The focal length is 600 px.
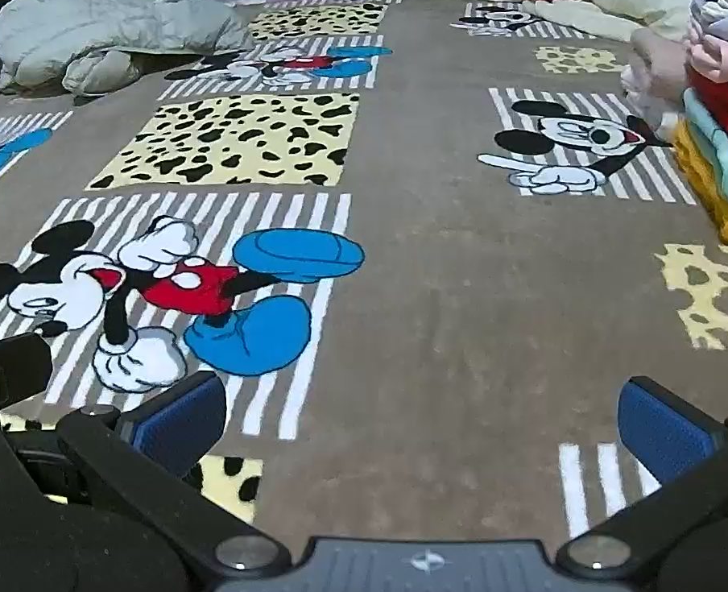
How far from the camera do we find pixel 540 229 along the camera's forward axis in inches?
19.64

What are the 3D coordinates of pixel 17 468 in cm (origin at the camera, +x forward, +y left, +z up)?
(6.8, 4.7, -2.4)

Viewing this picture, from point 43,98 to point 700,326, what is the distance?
1075mm

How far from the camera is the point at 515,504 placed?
0.307 meters

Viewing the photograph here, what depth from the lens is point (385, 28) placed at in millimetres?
1048

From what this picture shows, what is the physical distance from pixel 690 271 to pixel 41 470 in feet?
1.551

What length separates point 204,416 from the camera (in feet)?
0.403

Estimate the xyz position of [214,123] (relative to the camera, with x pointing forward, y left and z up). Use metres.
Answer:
(0.747, 0.200, 0.222)

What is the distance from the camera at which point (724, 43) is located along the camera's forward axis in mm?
381

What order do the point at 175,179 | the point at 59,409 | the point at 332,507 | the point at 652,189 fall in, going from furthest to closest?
1. the point at 175,179
2. the point at 652,189
3. the point at 59,409
4. the point at 332,507

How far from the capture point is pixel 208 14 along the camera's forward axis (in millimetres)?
996

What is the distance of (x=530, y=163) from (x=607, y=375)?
0.971 feet

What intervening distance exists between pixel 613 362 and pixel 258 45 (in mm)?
912

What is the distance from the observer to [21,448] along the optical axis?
0.082m

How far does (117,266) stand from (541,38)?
0.816m

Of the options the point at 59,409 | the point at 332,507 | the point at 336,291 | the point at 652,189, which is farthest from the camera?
the point at 652,189

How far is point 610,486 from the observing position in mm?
305

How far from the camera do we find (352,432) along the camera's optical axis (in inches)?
13.93

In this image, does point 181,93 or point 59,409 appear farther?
point 181,93

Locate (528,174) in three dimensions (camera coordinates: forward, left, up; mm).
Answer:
(574, -165, 121)

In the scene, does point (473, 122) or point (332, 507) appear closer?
point (332, 507)

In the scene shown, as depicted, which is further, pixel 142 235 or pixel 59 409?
pixel 142 235

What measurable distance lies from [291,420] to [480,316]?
153mm
